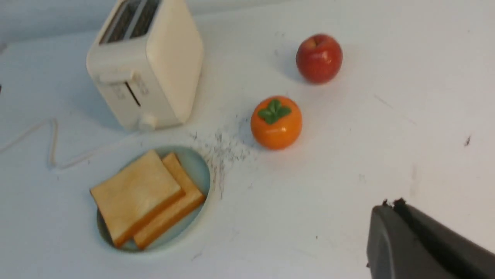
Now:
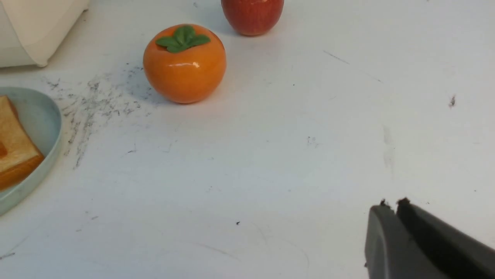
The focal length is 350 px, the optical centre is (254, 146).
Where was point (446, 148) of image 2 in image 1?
[455, 181]
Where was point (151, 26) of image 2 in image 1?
[247, 80]
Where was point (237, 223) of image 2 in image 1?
[315, 237]
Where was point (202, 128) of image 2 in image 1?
[291, 168]
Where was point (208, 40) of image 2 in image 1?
[290, 111]
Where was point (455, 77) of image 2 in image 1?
[476, 117]
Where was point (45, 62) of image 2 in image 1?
[186, 121]
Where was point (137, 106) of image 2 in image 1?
[248, 152]
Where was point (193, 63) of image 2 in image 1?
[282, 128]
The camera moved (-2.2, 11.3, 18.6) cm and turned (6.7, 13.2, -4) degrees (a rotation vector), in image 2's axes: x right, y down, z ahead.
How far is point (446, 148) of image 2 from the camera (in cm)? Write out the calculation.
Same point in image 1: (455, 181)
Lens distortion: small
With the camera's turn undone = (455, 181) rotated by (-6.7, -13.2, 4) degrees = (358, 228)
Disparity in x = 358 - 446 = -88 px
Pixels from centre = 358 - 254 = 104 px
Depth = (focal length * move right - pixels from centre * move ahead) / disparity = (350 * (-2.2) - 104 * 18.6) / (-88) = (-770 - 1934.4) / (-88) = -2704.4 / (-88) = 30.7 cm
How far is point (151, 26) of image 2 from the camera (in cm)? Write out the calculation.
Same point in image 1: (247, 80)
Lens distortion: small
With the camera's turn undone = (247, 80) rotated by (-6.7, -13.2, 4) degrees = (169, 117)
Disparity in y = 117 - 26 = 91 px
Pixels from centre = 117 - 146 = -29 px
Depth = (focal length * move down - pixels from centre * move ahead) / disparity = (350 * 11.3 - (-29) * 18.6) / 91 = (3955 - (-539.4)) / 91 = 4494.4 / 91 = 49.4 cm
